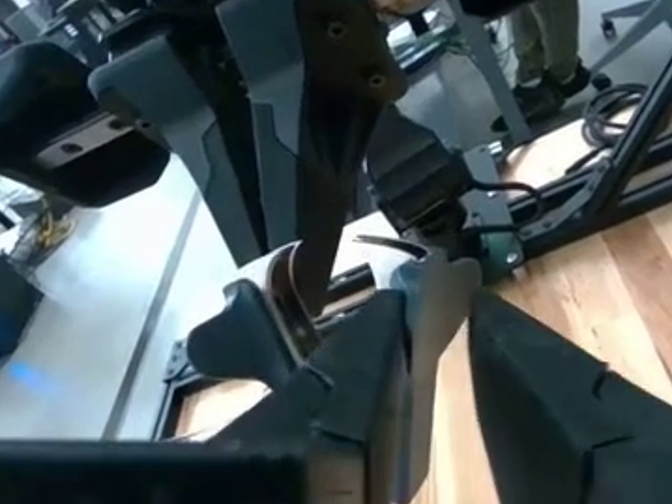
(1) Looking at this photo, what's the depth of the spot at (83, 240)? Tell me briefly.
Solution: That's 4.3 meters.
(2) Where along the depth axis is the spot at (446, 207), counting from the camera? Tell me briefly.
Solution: Its depth is about 0.6 meters.
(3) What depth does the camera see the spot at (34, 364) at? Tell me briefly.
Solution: Approximately 3.3 meters.
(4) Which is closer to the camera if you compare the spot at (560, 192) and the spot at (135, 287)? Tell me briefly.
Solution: The spot at (560, 192).
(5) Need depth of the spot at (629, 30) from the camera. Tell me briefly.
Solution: Approximately 2.0 meters.
